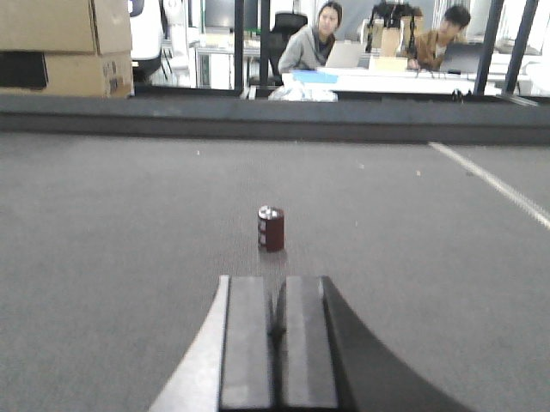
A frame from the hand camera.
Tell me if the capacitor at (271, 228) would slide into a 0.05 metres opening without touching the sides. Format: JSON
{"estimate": true}
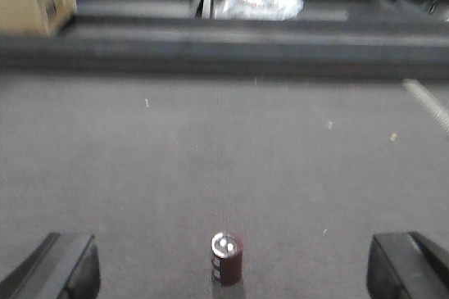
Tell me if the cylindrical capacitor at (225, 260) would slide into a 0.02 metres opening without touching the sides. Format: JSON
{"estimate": false}
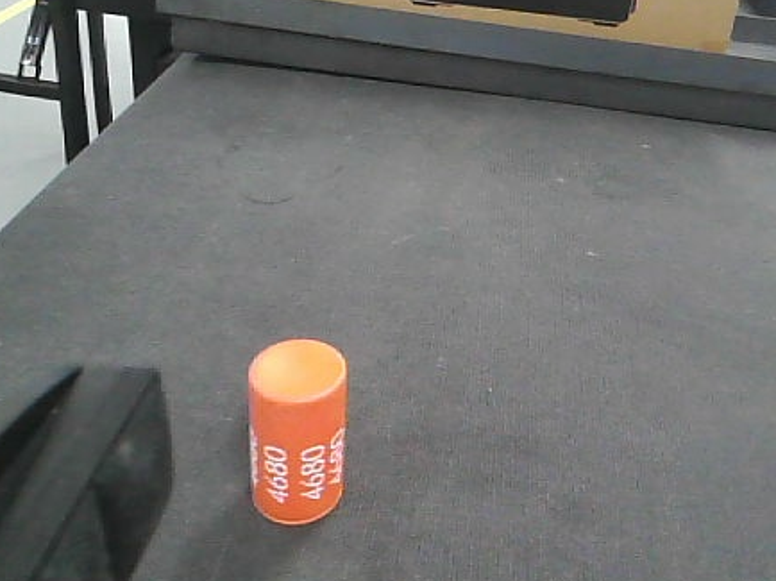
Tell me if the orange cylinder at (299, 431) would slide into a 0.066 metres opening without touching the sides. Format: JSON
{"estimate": true}
